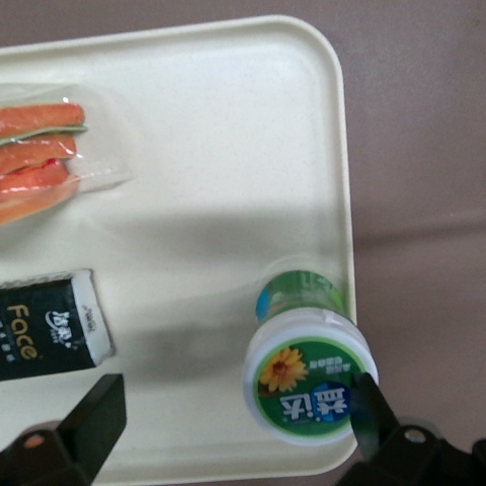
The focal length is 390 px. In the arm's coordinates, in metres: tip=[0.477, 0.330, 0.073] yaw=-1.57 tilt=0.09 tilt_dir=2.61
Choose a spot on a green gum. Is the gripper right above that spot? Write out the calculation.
Green gum: at (308, 379)
Spot straight below the gripper: (241, 377)
Gap right in the picture ≈ 0.026 m
Gap up in the picture ≈ 0.000 m
Picture right, in the arm's axes = (cos(yaw), sin(yaw)) = (cos(-1.57), sin(-1.57)) = (0.001, -1.000)
Picture up, in the arm's axes = (-sin(yaw), cos(yaw)) = (1.000, 0.001)
Move = gap right * picture right + gap up * picture up = 0.026 * (0.001, -1.000) + 0.000 * (1.000, 0.001) = (0.000, -0.026) m
Target = tip + move = (0.477, 0.330) + (0.000, -0.026) = (0.477, 0.304) m
Length of the move = sqrt(0.000^2 + (-0.026)^2) = 0.026 m
Lined up (within 0.02 m)? 0.026 >= 0.02, so no
